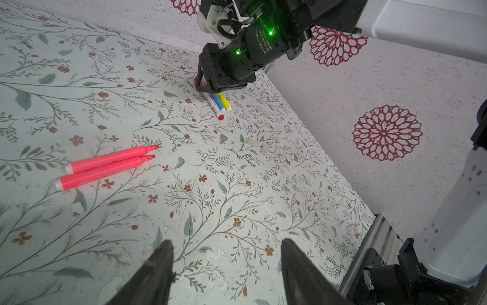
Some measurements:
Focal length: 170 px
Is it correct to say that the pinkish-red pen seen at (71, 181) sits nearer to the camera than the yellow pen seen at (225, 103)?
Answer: Yes
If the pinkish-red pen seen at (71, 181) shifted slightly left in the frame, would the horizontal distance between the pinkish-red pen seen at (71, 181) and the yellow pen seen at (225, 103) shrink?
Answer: No
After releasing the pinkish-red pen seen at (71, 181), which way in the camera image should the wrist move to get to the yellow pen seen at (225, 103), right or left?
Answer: Right
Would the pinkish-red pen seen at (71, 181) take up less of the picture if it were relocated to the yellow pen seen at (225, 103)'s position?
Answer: Yes
